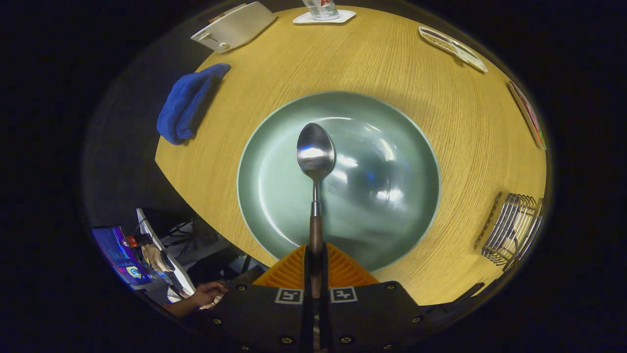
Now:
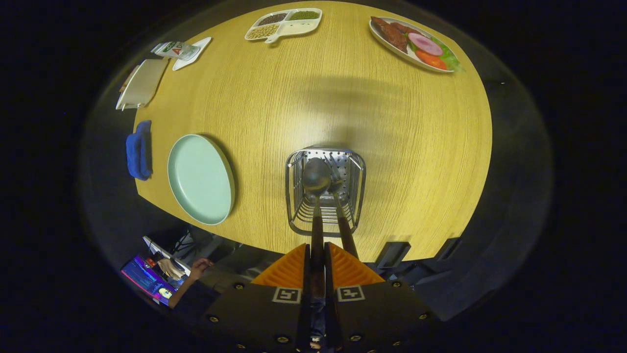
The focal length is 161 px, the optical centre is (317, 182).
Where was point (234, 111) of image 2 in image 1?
[438, 104]
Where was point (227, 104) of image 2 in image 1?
[425, 88]
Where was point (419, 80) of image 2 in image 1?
out of view
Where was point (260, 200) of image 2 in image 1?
[430, 248]
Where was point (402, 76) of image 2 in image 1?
out of view
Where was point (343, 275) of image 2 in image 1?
on the gripper
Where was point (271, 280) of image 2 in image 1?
on the gripper
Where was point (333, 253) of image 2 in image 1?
on the gripper
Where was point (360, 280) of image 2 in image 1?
on the gripper
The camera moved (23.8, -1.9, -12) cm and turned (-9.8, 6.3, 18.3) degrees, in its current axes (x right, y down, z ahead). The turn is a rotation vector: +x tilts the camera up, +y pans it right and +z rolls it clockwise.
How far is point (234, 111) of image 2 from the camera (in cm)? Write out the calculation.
Same point in image 1: (438, 104)
Lens distortion: too large to triangulate
Depth by eye ~ 23.7 cm
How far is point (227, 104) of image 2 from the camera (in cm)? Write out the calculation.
Same point in image 1: (425, 88)
Lens distortion: too large to triangulate
Depth by eye ~ 23.3 cm
